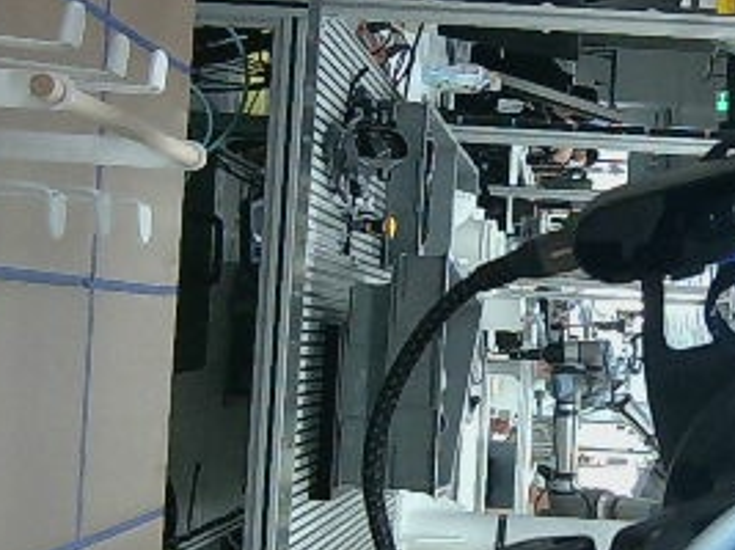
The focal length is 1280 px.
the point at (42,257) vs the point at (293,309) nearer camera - The point at (42,257).
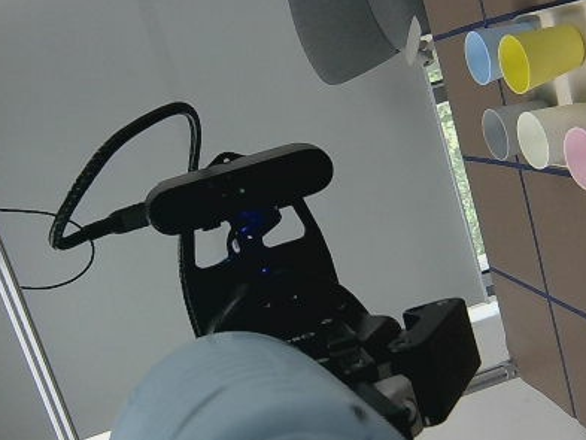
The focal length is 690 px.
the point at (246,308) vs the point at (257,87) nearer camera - The point at (246,308).
